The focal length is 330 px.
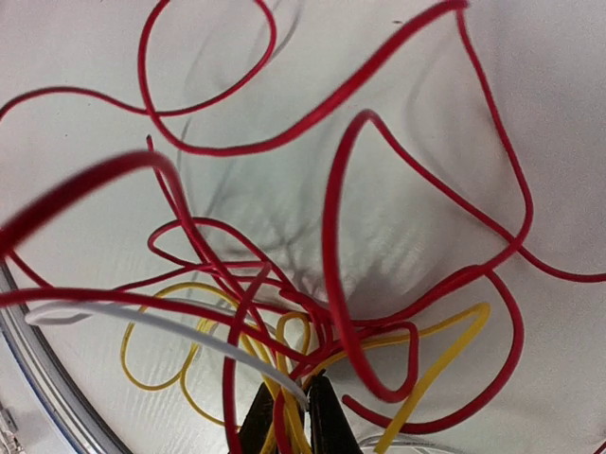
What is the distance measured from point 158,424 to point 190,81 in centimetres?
16.7

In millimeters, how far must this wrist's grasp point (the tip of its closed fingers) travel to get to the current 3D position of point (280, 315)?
26

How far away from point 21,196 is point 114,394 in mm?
160

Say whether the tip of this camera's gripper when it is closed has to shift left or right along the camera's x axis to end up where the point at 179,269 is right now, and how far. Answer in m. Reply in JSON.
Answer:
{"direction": "left", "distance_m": 0.043}

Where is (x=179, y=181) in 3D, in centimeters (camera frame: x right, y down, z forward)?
(-4.2, -1.7, 11.1)

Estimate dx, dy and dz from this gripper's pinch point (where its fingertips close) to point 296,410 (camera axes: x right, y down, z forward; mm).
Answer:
(1, -4, -16)

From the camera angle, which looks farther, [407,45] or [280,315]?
[280,315]

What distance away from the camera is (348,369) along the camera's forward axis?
0.092 metres

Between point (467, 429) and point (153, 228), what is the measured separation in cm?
13.3

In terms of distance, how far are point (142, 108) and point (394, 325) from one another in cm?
12.1

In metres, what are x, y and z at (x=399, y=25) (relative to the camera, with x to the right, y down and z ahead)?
(0.028, -0.056, 0.074)

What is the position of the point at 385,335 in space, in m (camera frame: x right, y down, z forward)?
(0.025, 0.030, 0.086)

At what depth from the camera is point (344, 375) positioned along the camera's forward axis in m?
0.093

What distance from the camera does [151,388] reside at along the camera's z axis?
13.8 cm

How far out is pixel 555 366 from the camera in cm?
6.7

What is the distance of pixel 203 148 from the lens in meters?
0.105

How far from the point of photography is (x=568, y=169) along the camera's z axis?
0.062 metres

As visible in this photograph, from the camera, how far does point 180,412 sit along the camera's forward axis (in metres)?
0.132

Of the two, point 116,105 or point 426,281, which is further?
point 116,105

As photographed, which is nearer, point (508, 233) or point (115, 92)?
point (508, 233)

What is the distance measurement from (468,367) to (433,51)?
0.088 m

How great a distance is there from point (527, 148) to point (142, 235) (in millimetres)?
136

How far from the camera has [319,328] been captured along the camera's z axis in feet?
0.300

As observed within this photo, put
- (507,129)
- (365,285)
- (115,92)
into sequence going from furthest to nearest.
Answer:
1. (115,92)
2. (365,285)
3. (507,129)

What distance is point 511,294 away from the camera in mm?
72

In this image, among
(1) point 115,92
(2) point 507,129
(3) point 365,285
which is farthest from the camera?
(1) point 115,92

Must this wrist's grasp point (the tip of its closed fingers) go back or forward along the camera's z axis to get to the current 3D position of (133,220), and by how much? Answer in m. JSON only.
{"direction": "forward", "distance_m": 0.032}
